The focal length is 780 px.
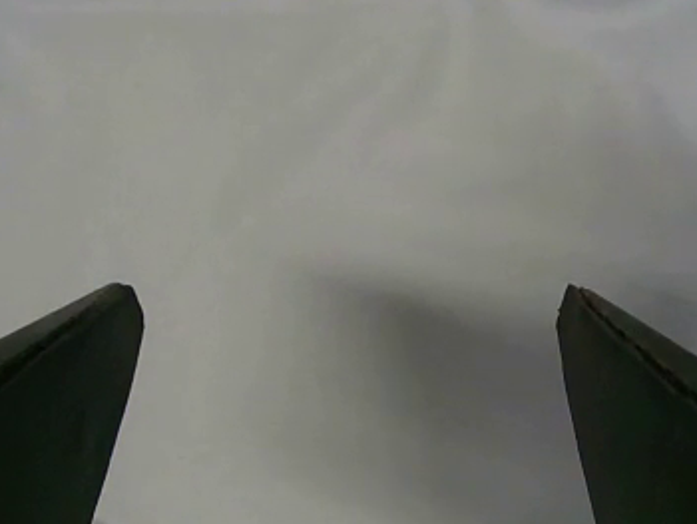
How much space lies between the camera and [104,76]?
0.258 meters

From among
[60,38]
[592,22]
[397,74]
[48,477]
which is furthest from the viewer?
[60,38]

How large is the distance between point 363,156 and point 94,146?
3.84 inches

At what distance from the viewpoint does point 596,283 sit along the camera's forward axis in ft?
0.687

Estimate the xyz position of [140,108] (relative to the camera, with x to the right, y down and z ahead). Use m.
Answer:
(-0.068, -0.050, 0.255)

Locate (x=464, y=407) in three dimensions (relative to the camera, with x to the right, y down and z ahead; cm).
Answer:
(3.5, 4.3, 23.2)

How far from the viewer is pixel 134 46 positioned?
0.251 meters

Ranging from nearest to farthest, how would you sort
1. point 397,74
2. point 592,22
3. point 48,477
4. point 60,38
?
point 48,477
point 592,22
point 397,74
point 60,38

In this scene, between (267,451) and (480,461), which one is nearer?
(480,461)

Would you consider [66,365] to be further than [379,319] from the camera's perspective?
No

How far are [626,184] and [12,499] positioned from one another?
6.31 inches

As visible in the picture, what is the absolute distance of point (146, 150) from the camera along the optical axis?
25.7 cm

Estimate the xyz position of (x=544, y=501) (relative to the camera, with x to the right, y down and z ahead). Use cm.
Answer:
(5.7, 6.9, 22.8)

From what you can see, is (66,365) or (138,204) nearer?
(66,365)

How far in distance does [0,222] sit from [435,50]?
0.174 metres

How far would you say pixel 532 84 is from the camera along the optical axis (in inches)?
8.07

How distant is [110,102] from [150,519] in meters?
0.149

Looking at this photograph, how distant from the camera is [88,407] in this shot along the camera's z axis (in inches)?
5.00

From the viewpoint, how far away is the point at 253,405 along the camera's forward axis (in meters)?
0.261

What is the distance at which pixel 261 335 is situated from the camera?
0.834 feet

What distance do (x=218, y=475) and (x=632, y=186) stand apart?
0.548 ft

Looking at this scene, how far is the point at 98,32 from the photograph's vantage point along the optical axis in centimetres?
25.5

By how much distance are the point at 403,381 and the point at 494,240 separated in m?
0.053
